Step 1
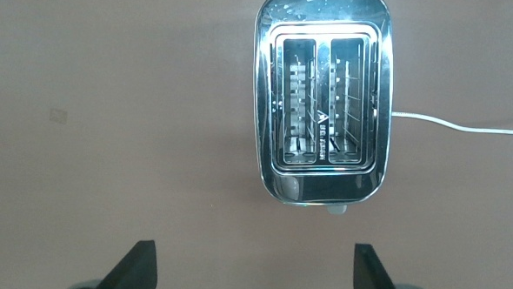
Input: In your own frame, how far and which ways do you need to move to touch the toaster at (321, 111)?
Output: 6.0 centimeters to the right; 5.4 centimeters up; 22.3 centimeters forward.
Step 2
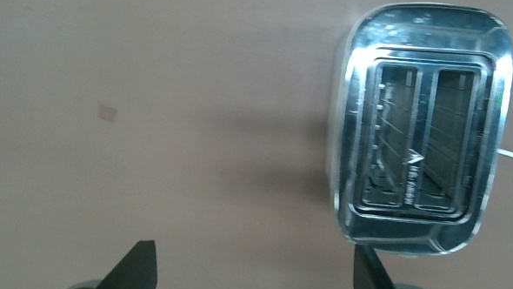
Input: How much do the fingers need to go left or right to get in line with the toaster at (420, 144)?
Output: 14.9 centimeters to the right.
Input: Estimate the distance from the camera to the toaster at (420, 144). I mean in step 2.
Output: ~32.7 centimeters.
